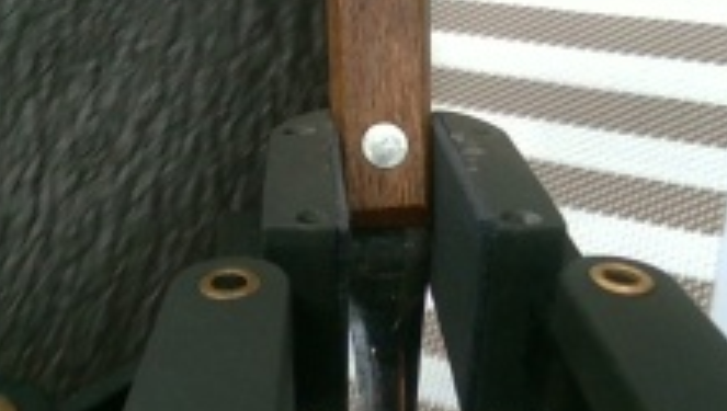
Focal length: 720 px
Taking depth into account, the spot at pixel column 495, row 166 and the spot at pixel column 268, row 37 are 13 centimeters apart.
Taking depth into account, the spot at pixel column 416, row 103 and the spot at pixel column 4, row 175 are 18 centimeters apart.
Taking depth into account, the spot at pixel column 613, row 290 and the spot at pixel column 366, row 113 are 4 centimeters apart.
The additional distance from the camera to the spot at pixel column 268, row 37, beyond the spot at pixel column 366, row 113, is 11 centimeters.
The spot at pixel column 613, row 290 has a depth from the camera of 7 centimeters.
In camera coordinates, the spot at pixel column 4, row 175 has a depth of 22 centimeters.
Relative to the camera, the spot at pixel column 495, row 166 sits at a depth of 9 centimeters.
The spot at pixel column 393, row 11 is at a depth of 9 centimeters.
